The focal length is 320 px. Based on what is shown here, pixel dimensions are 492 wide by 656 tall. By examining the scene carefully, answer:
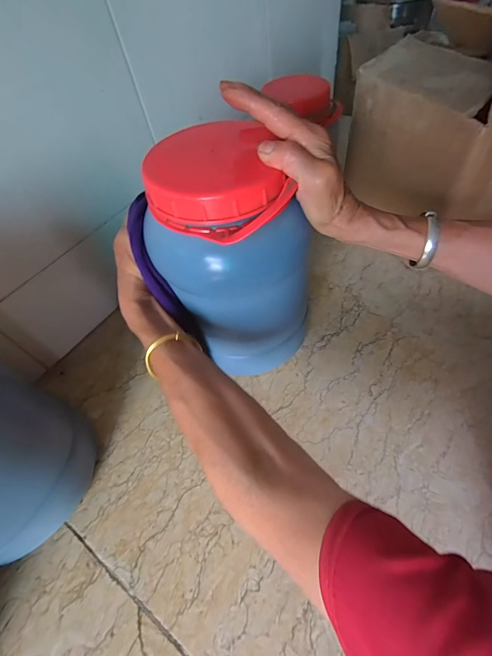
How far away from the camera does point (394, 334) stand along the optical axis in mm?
462

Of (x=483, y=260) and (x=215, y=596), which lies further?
(x=215, y=596)

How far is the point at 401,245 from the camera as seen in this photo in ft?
0.917

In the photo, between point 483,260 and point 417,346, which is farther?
point 417,346

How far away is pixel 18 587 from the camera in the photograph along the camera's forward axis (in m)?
0.353

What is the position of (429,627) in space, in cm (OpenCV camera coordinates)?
(7.2, 11.7, 12.8)

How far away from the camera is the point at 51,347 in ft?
1.613

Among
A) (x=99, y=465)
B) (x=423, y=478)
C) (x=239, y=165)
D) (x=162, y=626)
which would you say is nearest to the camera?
(x=239, y=165)

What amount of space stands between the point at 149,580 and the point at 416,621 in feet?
0.983

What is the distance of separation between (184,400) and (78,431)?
212 mm

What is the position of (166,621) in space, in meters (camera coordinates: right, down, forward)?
(-0.075, 0.278, 0.322)

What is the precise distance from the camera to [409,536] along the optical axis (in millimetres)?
170

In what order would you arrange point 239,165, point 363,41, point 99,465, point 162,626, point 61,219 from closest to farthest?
point 239,165
point 162,626
point 99,465
point 61,219
point 363,41

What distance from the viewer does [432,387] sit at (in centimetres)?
41.4

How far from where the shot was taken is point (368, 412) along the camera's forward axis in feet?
1.327

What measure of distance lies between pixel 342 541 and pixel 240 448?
3.46 inches

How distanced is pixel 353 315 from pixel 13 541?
18.85 inches

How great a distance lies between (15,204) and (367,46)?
1.072 m

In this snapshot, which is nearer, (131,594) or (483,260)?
(483,260)

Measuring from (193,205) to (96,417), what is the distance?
334mm

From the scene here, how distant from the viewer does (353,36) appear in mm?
930

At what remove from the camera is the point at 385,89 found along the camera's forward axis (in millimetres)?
418

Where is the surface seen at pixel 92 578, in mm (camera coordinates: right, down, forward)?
(-156, 256, 348)
